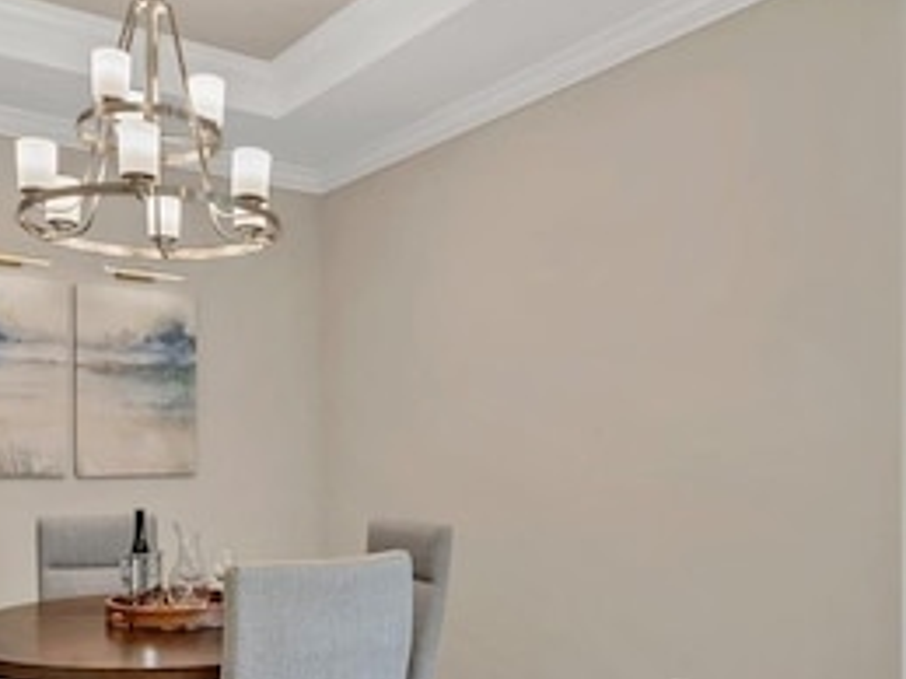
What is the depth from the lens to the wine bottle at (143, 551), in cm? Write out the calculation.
Opposite edges: (140, 507), (144, 596)
Real size across the view ~ 25.9 cm
Size in the image = sqrt((144 - 140)**2 + (596 - 507)**2) = 89 px
Focal length ~ 980 px
Distance = focal length * real size / size in the image = 980 * 25.9 / 89 = 285.2 cm
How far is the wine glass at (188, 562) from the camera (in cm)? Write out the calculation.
Opposite edges: (186, 525), (186, 594)
Real size across the view ~ 21.1 cm
Size in the image = 594 - 525 = 69 px
Distance = focal length * real size / size in the image = 980 * 21.1 / 69 = 299.7 cm
